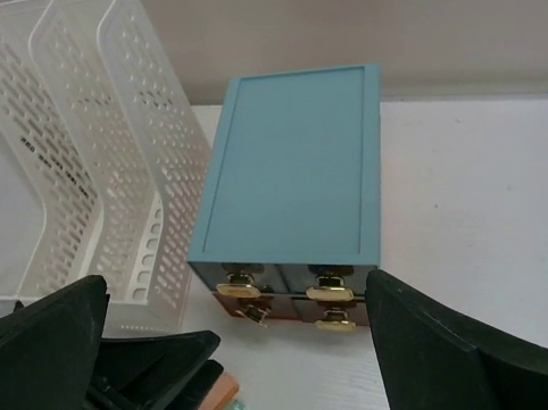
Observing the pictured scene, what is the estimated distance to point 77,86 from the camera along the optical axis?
467 millimetres

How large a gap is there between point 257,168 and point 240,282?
0.353 feet

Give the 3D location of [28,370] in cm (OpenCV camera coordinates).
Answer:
(-5.4, 3.6, 9.3)

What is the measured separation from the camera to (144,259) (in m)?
0.567

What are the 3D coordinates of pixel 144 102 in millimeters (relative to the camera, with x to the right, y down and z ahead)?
(-132, -104, 455)

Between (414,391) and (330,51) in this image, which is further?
(330,51)

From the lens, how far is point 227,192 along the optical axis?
1.360 ft

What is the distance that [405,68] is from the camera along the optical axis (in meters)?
0.623

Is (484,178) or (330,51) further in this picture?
(330,51)

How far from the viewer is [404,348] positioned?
0.112m

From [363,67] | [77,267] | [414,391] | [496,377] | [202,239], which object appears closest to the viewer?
[496,377]

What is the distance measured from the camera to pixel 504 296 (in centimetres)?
45.5

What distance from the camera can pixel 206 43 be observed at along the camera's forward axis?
2.137ft

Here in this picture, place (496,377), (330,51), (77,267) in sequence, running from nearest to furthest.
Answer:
(496,377) < (77,267) < (330,51)

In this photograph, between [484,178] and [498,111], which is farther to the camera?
[498,111]

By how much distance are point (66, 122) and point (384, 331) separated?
0.417 metres

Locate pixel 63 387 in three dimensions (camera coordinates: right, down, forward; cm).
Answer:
(-5.4, 4.7, 11.0)

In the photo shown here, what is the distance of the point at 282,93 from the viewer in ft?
1.554

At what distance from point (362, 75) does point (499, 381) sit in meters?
0.427

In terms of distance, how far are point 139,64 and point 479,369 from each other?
440mm

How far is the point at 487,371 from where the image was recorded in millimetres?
74

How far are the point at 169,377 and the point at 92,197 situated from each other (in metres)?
0.398

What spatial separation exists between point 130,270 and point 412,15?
46.5 cm
